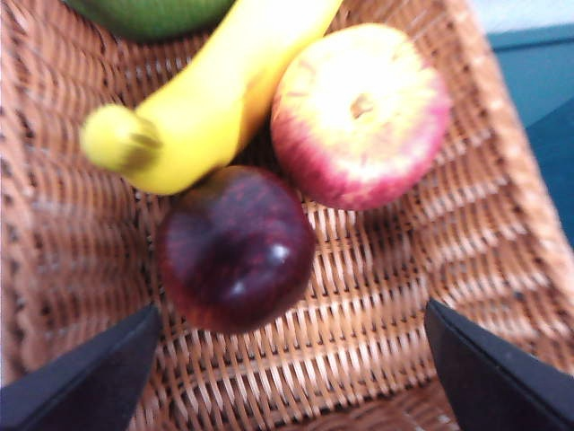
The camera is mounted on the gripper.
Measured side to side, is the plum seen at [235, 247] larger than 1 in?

Yep

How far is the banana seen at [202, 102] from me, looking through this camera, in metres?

0.149 m

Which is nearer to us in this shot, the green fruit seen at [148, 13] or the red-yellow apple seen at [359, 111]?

The red-yellow apple

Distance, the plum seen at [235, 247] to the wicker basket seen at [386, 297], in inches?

3.8 in

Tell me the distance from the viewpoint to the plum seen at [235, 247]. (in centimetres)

13.2 cm

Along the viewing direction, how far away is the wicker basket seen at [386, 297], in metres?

0.197 m

